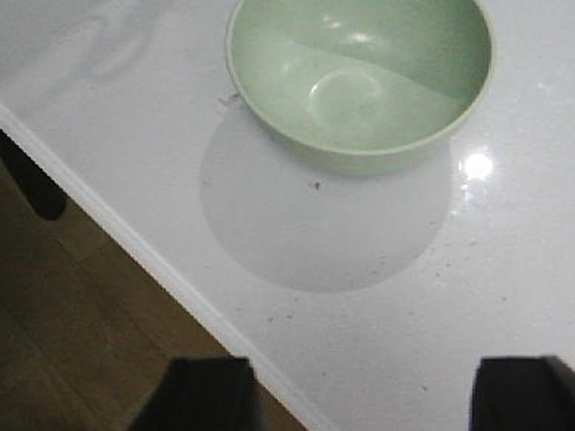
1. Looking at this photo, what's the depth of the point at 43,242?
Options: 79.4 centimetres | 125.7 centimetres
125.7 centimetres
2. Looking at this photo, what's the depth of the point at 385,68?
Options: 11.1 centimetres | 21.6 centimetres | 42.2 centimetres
42.2 centimetres
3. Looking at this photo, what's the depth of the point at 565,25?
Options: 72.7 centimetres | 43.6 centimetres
43.6 centimetres
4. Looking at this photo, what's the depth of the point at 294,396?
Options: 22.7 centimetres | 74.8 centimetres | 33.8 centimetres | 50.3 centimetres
33.8 centimetres
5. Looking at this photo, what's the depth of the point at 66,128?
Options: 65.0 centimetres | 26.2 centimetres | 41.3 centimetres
41.3 centimetres
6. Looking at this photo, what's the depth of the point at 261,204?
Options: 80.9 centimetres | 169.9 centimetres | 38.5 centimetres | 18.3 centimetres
38.5 centimetres
